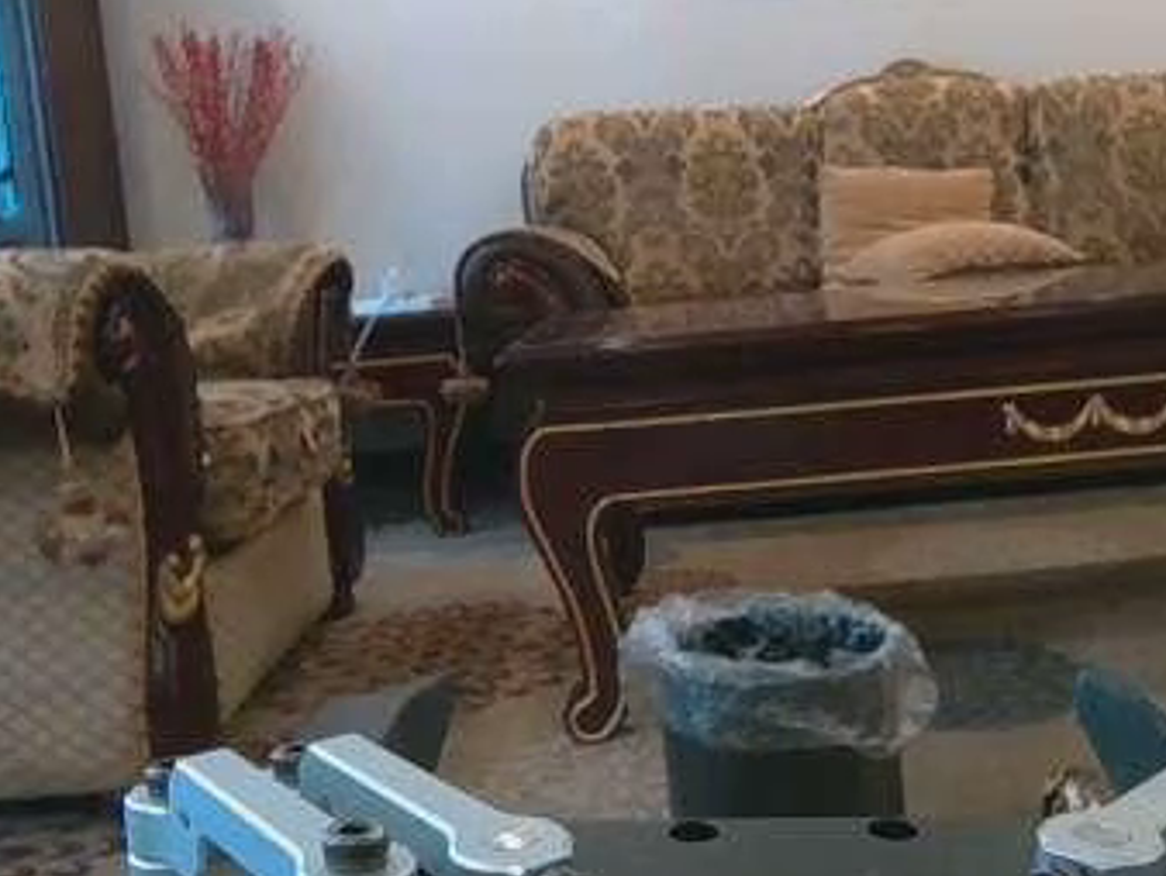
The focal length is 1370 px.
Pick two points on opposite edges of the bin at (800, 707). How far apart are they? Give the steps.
Real span ~ 27.3 cm
Edge pixels: (646, 707), (936, 707)
Apparent span = 936 - 646 = 290 px
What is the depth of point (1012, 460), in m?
1.73
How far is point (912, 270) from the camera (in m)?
2.93
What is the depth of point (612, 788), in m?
1.59
